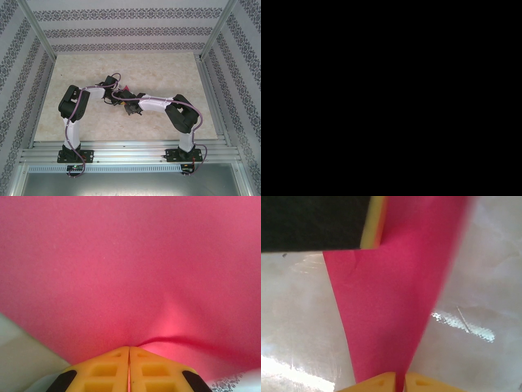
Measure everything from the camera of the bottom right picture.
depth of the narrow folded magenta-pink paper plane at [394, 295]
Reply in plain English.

Somewhere near 0.099 m.

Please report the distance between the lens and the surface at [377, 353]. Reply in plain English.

0.099 m.

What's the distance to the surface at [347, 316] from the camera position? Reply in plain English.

The camera is 0.099 m from the surface at [347, 316].

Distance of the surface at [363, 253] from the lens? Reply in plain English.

About 0.099 m.

